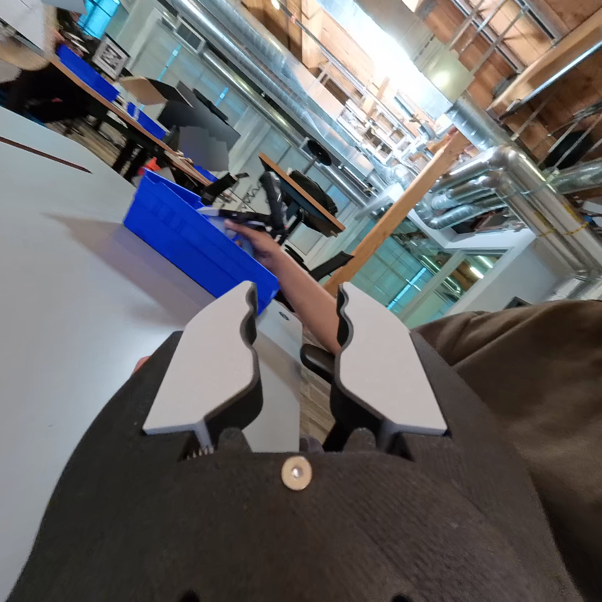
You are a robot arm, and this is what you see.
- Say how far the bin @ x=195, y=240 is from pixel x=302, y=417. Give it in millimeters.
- roughly 1591 mm
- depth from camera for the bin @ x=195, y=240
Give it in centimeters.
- Looks like 42.8 cm.
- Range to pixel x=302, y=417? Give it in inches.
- Somewhere near 68.1 in.
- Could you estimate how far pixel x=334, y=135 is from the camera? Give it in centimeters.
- Around 485.9 cm.
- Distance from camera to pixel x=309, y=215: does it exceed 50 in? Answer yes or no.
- yes
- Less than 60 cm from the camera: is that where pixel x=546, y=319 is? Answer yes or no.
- yes
